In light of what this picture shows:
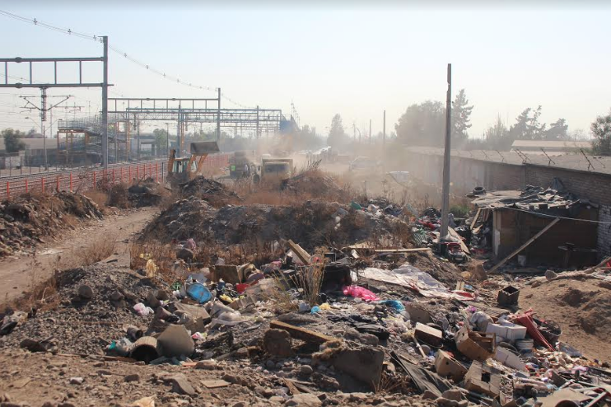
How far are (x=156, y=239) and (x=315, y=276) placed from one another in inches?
311

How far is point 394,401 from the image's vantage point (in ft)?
19.1

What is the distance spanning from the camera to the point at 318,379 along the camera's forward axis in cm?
639

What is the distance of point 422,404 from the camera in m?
5.84

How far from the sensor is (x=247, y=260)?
532 inches

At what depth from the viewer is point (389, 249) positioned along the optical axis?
14328mm

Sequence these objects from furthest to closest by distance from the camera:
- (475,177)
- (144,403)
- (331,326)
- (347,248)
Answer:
1. (475,177)
2. (347,248)
3. (331,326)
4. (144,403)

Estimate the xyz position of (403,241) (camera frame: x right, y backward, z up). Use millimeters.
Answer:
(2751, -15570, -1071)

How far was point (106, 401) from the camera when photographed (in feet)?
17.1

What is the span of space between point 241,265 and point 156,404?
7518 millimetres

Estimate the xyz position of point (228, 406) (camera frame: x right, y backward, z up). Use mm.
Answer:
(-745, -5391, -1965)

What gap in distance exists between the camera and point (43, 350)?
7.34 m

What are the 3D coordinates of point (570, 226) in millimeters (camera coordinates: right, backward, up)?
(7882, -16578, -674)

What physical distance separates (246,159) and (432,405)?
39.5 meters

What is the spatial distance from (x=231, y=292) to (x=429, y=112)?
72382 mm

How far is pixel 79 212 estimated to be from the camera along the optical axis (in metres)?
21.6

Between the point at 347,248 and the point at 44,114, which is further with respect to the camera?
the point at 44,114

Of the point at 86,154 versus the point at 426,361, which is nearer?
the point at 426,361

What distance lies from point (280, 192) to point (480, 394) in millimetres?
17658

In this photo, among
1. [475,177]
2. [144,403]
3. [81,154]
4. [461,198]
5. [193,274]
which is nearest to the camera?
[144,403]

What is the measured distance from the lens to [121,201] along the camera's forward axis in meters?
25.9

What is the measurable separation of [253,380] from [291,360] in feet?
2.55

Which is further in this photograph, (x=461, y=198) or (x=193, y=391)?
(x=461, y=198)
